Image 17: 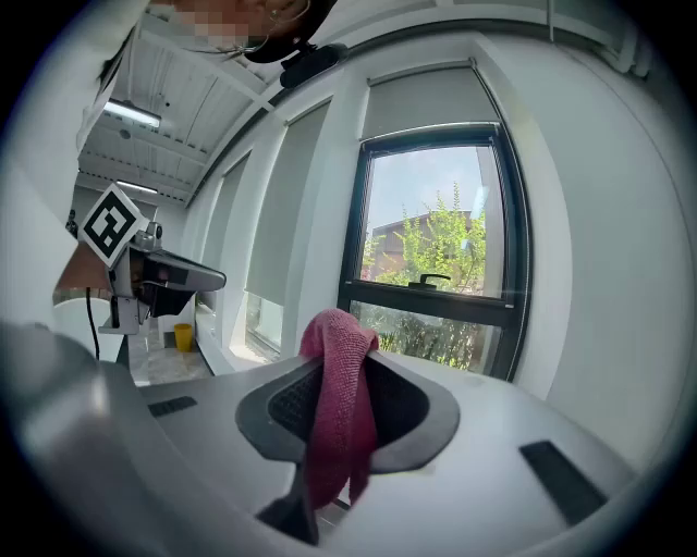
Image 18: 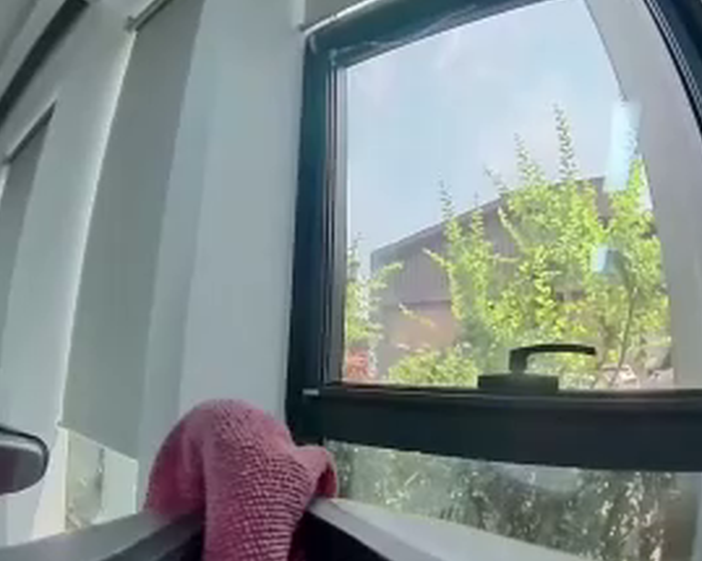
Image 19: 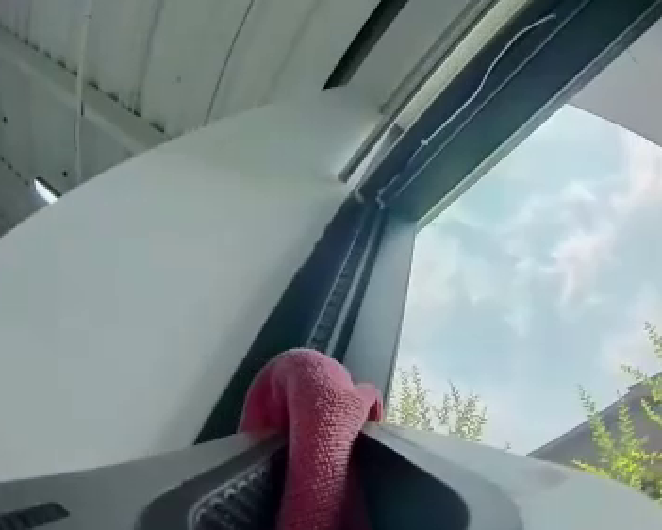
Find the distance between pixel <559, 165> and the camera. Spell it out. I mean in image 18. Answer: Sixty-eight centimetres.
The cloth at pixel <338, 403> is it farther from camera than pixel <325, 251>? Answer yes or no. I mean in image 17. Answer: No.
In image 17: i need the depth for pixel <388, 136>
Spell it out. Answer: Seventy-two centimetres.
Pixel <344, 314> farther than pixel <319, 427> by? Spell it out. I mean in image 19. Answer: Nineteen centimetres.
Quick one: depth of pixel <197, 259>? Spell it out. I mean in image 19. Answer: Twenty-seven centimetres.
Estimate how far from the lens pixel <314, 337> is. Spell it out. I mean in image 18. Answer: Seventy centimetres.
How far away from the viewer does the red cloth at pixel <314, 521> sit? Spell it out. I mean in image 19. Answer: Seven centimetres.
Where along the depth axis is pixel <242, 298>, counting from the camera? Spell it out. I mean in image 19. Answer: Twenty-seven centimetres.
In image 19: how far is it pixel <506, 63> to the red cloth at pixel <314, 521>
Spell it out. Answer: Forty-two centimetres.
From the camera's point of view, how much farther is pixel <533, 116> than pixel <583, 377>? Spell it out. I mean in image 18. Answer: Sixteen centimetres.
